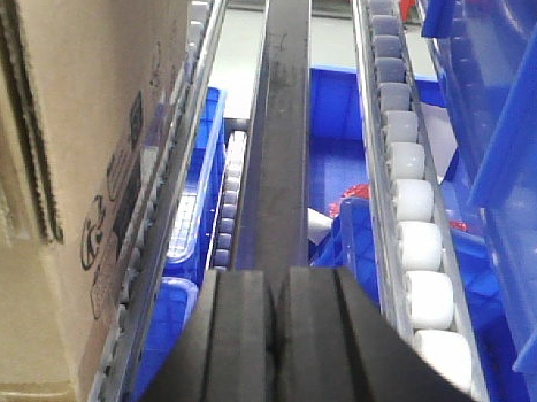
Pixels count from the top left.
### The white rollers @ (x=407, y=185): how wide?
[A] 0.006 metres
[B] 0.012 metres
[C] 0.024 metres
C

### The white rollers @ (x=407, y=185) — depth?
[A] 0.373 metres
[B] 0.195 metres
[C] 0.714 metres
A

